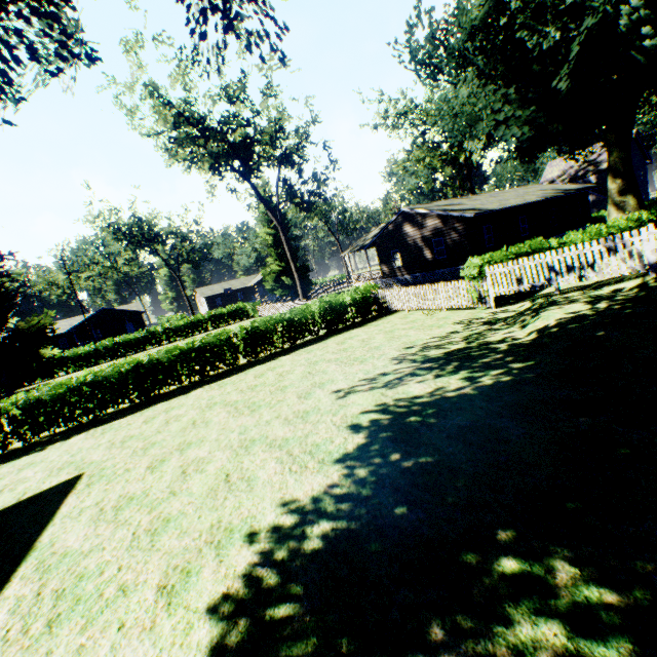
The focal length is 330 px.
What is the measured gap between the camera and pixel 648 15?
12305 millimetres

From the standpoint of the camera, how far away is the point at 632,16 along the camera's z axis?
1280cm

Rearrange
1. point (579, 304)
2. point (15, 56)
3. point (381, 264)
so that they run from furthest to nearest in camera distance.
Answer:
point (381, 264), point (579, 304), point (15, 56)

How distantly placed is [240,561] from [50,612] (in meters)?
2.52

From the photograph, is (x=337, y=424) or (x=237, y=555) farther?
(x=337, y=424)

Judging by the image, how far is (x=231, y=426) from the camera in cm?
869

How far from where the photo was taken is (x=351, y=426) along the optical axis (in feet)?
23.0

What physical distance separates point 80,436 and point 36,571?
730 centimetres

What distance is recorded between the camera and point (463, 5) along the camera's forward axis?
18.2 meters

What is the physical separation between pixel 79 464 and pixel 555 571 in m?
10.6

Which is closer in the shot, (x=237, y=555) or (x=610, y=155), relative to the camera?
(x=237, y=555)

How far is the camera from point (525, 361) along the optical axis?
7945 mm

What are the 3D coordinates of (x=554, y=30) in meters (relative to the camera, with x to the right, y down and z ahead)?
(10.50, -13.84, 15.24)

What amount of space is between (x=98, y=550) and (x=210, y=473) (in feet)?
6.53

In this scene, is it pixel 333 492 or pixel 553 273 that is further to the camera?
pixel 553 273

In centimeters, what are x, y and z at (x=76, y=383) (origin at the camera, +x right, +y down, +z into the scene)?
(-943, 206, 1230)

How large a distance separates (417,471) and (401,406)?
2342mm

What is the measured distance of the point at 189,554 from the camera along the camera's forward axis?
4582 millimetres

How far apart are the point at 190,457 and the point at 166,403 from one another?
5746 mm

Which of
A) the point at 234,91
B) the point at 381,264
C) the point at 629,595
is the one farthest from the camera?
the point at 381,264

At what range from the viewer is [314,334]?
17.5 meters

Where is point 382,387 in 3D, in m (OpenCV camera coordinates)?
(1.42, 1.56, 8.66)

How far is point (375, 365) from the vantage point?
10.5m
